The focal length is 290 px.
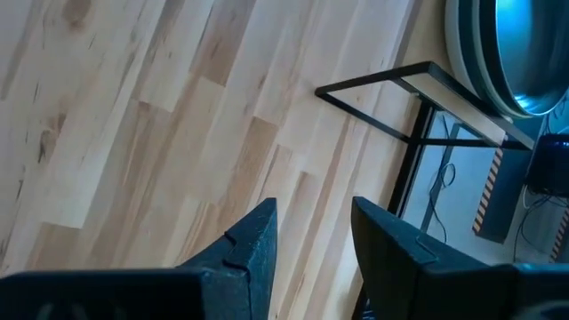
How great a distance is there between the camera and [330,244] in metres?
0.443

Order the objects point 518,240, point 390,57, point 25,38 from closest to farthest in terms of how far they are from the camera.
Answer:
point 25,38 → point 390,57 → point 518,240

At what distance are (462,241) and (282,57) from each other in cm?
230.6

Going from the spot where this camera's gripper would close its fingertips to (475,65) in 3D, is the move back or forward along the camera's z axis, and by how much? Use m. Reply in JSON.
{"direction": "forward", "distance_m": 0.154}

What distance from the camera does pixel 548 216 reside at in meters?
2.701

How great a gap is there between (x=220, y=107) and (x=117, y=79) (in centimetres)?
10.8

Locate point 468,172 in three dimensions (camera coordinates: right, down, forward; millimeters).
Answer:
(1271, 82, 2056)

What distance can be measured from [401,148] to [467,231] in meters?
2.086

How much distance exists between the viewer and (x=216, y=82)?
1.102ft

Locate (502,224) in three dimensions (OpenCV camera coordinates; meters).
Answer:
(1.755, 0.528, 2.368)

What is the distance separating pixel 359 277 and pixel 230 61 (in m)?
0.388

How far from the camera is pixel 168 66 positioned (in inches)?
12.23

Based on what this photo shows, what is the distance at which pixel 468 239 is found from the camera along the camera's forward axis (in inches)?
85.34

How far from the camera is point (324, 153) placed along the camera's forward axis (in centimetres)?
41.7

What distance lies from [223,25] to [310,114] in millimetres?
155

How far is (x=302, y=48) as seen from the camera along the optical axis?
381mm

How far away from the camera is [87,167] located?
0.945 ft

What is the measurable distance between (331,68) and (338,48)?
30 mm

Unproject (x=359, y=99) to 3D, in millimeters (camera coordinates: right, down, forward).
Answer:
(104, -92, 434)

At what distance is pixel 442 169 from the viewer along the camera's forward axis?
6.300 ft

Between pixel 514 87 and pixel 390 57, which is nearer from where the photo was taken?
pixel 514 87

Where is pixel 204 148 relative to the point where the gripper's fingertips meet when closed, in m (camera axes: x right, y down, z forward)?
(-0.110, -0.033, 0.230)

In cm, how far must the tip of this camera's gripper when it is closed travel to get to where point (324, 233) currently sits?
34.0

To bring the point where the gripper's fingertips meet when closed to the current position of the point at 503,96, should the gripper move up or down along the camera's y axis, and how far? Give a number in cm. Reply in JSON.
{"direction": "up", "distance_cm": 7.7}

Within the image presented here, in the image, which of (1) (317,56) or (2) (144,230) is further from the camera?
(1) (317,56)

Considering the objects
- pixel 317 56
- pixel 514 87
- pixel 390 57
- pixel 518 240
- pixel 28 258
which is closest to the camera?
pixel 28 258
